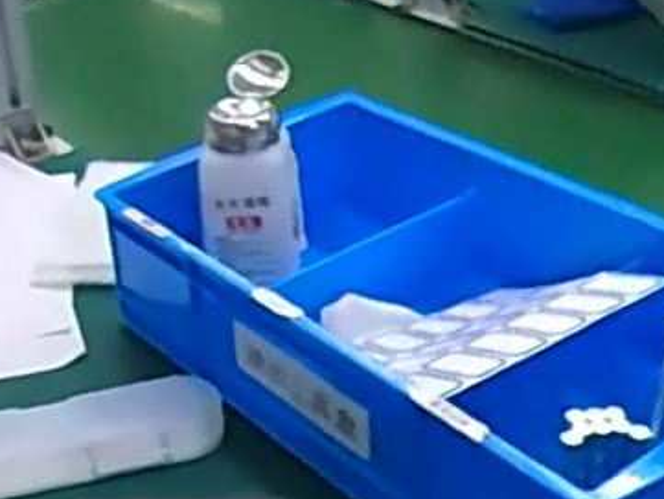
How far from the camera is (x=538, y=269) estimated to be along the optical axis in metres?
0.67

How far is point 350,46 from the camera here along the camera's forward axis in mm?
1247

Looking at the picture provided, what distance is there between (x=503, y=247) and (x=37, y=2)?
2.470 feet

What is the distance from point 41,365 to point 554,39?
0.58 metres

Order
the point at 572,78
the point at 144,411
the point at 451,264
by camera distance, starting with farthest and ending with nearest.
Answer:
the point at 572,78
the point at 451,264
the point at 144,411

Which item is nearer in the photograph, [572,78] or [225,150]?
[225,150]

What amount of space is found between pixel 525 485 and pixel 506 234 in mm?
239

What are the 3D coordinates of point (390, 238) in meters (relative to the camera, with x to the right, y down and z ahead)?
(0.032, -0.006, 0.673)

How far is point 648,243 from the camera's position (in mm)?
623

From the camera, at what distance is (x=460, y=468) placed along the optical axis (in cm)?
47.6

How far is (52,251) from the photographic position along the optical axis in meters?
0.77

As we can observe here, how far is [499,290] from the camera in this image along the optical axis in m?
0.68

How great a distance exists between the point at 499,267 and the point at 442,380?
164mm

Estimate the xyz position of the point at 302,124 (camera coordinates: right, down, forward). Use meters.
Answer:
(-0.019, -0.079, 0.754)

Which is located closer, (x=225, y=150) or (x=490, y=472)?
(x=490, y=472)

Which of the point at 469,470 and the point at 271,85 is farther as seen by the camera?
the point at 271,85

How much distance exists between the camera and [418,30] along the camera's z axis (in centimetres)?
115.7

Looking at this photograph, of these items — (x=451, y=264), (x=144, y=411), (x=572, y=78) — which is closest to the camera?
(x=144, y=411)

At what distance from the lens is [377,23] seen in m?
1.22

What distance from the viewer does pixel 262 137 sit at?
0.64 metres

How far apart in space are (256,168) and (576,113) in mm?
467

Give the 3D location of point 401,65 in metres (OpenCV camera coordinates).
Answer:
(0.069, -0.183, 1.195)
